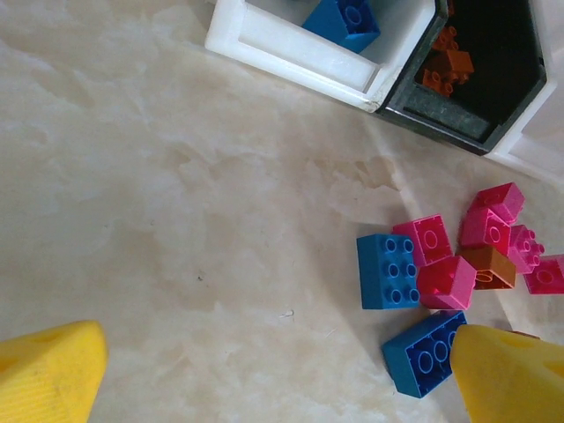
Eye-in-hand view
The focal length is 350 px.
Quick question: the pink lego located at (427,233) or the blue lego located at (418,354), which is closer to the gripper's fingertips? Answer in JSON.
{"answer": "blue lego"}
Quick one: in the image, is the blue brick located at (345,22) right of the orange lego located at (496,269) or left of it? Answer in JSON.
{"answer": "left"}
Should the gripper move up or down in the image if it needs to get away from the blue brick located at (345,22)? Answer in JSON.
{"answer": "down"}
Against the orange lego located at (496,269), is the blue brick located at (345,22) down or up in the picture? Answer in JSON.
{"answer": "up"}
